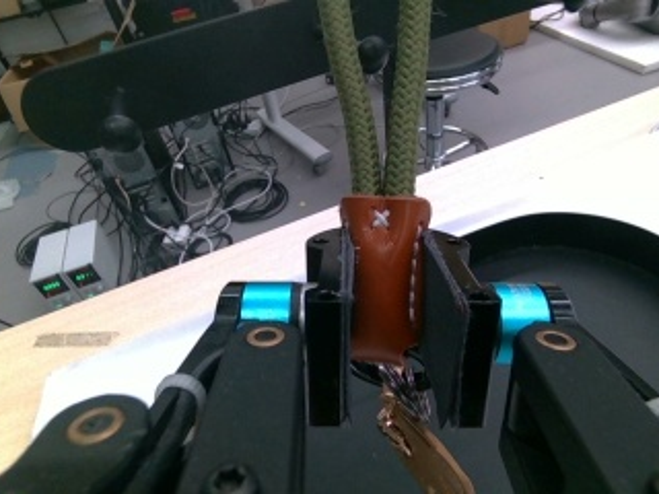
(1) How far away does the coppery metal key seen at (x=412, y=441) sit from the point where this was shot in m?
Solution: 0.10 m
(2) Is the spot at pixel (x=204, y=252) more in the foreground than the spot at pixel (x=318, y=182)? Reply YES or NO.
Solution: YES
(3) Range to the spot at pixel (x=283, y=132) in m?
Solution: 1.88 m
